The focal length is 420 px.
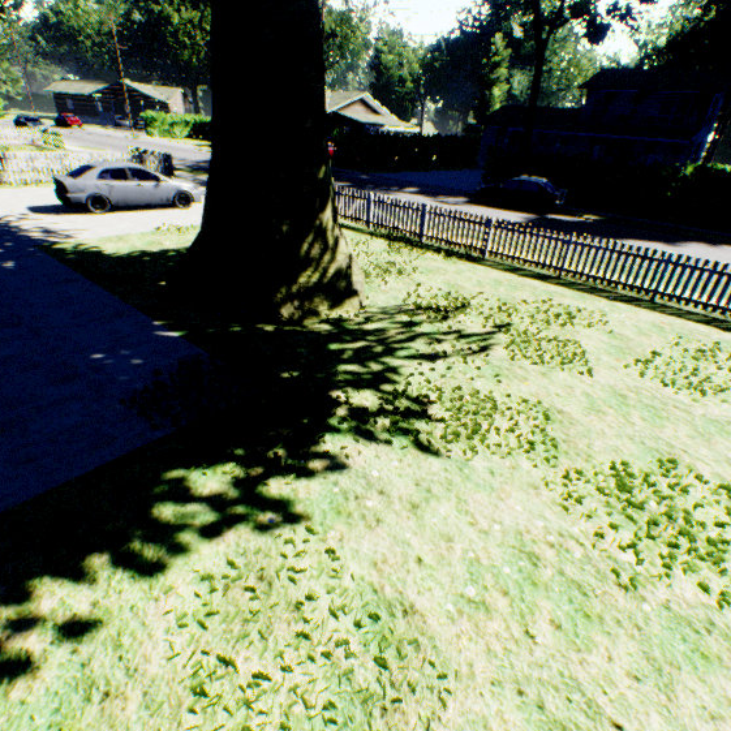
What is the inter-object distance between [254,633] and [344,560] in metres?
0.92

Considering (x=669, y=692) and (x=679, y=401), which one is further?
(x=679, y=401)

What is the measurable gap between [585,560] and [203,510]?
3868 mm

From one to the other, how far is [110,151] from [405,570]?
42.8 m

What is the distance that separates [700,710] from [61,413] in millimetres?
7169

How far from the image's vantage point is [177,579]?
3.69m

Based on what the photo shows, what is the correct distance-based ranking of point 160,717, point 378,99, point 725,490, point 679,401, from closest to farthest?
point 160,717 < point 725,490 < point 679,401 < point 378,99

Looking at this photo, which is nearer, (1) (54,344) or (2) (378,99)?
(1) (54,344)

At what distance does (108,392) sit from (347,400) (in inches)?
133

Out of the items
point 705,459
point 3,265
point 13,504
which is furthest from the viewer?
point 3,265

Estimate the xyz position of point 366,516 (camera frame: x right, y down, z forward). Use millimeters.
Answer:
(22, 1587, 4378)

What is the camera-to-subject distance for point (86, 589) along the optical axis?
141 inches

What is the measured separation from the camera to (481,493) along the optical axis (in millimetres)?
4747

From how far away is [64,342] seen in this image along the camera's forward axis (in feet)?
23.6

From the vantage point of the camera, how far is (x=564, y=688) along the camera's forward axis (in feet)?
10.2

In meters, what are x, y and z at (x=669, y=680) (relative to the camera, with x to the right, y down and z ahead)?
(2.36, 2.45, 3.17)

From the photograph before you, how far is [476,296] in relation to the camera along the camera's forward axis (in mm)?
10468

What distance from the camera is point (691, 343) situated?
28.9ft

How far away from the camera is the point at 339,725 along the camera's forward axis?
286 centimetres

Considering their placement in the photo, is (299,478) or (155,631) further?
(299,478)

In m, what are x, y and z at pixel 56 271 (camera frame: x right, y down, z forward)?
(-7.29, -2.22, 10.08)

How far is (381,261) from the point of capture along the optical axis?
498 inches

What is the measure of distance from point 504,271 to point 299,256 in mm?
7191
